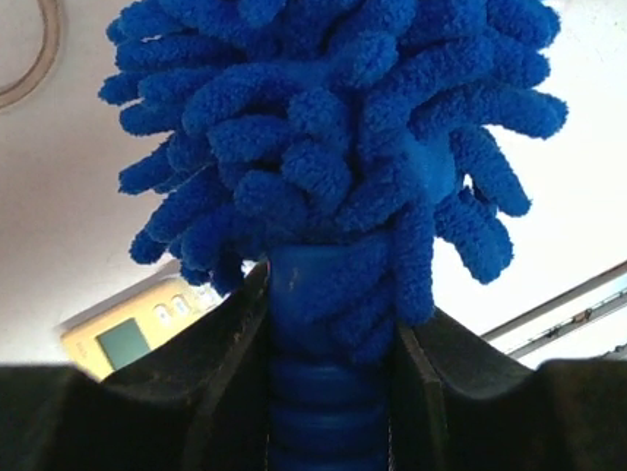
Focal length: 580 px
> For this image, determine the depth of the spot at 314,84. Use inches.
Around 3.9 inches
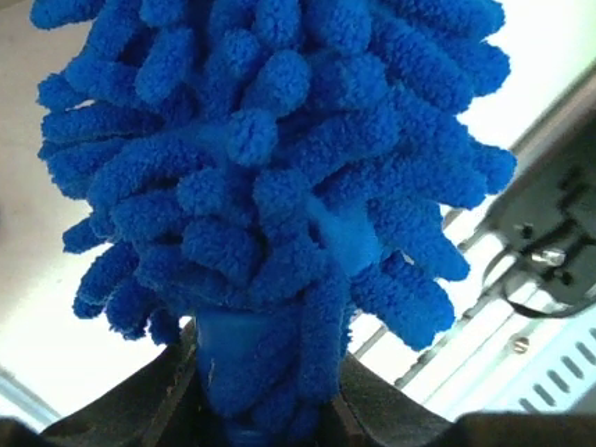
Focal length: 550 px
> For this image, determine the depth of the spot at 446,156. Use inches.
Around 3.8 inches
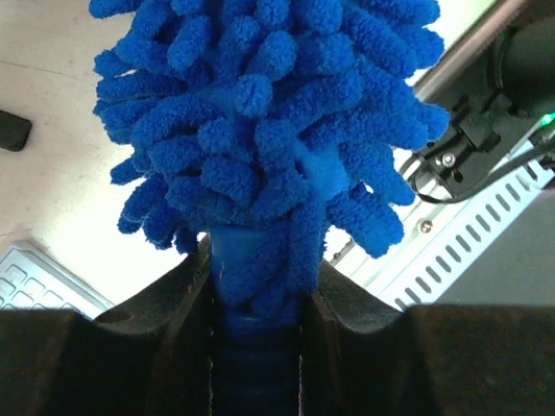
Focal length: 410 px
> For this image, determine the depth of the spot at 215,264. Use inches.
Around 4.1 inches
